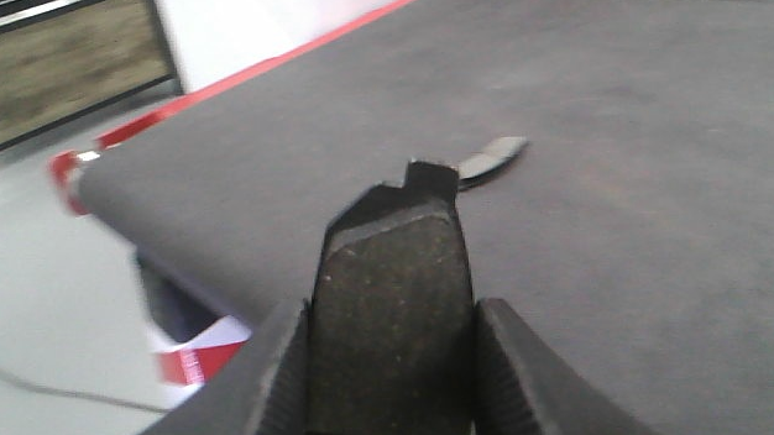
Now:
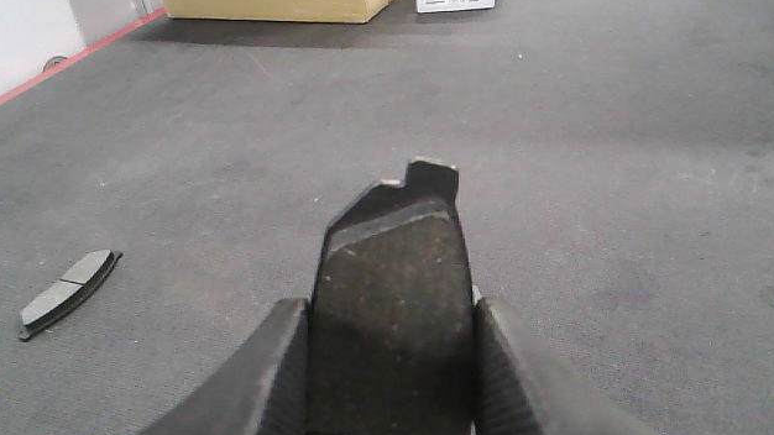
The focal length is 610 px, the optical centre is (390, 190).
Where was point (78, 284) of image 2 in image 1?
[501, 158]
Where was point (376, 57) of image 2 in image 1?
[759, 11]
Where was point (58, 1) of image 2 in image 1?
out of view
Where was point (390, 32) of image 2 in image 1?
out of view
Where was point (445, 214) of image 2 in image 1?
moved
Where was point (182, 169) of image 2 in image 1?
[567, 86]
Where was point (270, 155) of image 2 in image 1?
[655, 85]
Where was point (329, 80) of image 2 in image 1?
[707, 27]
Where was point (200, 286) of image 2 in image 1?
[608, 181]
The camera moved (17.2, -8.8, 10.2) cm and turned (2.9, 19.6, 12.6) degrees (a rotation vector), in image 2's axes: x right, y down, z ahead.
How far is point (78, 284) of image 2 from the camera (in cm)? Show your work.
In image 1: (501, 158)
Lens distortion: small
Corrected for the turn = (501, 158) rotated by (-2.9, -19.6, -12.6) degrees = (286, 189)
Shift in x = 286 - 78 = 208 px
Pixels from centre = 286 - 390 = -104 px
Depth = (focal length * move right - pixels from centre * move ahead) / shift = (610 * 17.2 - (-104) * 10.2) / 208 = (10492 - (-1060.8)) / 208 = 11552.8 / 208 = 55.5 cm
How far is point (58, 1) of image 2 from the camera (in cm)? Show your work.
In image 1: out of view, so can't triangulate
Depth ≈ 116.7 cm
